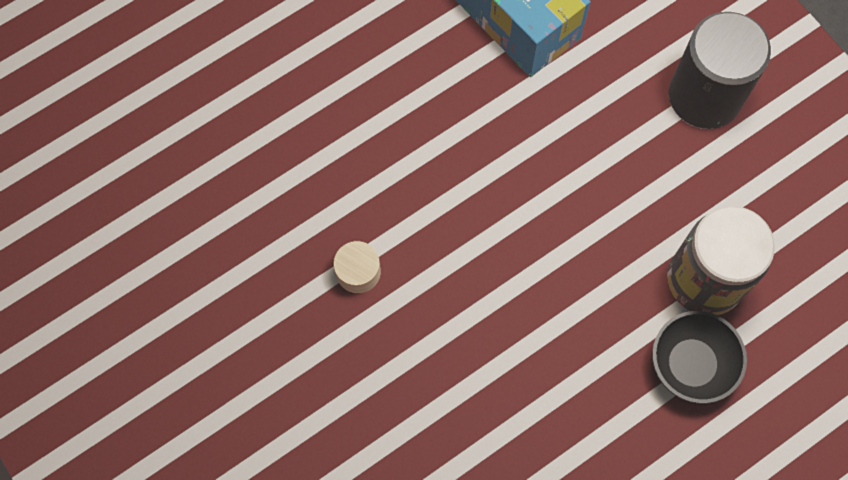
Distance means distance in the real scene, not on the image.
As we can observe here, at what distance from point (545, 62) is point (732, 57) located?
7.59 inches

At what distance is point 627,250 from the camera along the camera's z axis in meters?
1.120

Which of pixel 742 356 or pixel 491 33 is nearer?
pixel 742 356

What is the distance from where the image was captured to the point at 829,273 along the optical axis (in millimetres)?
1111

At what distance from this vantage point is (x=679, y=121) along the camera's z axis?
1160 mm

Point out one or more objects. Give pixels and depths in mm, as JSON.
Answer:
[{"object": "bowl", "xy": [699, 357], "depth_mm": 1083}, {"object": "cylinder", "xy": [357, 267], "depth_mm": 1086}]

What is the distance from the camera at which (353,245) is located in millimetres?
1092

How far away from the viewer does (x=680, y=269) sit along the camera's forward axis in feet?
3.449

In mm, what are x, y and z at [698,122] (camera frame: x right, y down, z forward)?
(269, -115, 1143)

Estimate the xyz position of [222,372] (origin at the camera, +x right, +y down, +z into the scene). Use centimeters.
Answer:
(-18.7, 12.3, 108.6)

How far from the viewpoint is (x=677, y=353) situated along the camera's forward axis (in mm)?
1084

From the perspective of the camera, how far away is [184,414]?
1074mm

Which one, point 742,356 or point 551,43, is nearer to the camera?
point 742,356

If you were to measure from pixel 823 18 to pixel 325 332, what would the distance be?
1.344 m

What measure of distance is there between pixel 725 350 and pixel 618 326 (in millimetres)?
100

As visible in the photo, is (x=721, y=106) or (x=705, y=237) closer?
(x=705, y=237)

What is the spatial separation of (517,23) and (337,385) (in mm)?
382

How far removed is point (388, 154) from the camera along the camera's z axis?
45.35 inches
